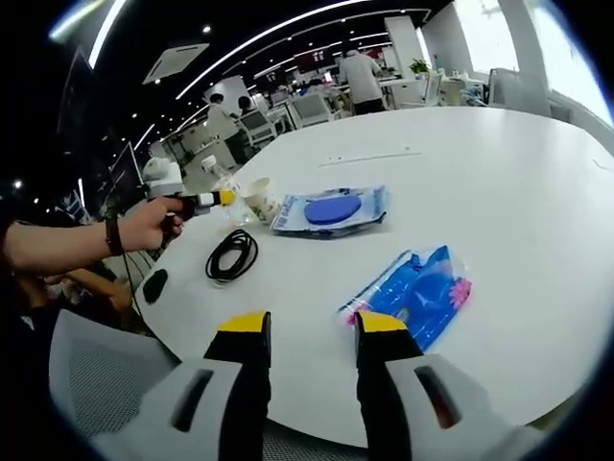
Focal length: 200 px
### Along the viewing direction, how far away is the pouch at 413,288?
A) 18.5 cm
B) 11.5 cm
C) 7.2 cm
A)

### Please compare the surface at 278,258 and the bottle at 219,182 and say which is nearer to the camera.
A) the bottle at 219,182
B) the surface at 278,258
B)

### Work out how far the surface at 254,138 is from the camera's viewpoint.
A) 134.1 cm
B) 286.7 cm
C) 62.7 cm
B)

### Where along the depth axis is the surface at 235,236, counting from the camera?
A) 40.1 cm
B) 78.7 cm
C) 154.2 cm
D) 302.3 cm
A)

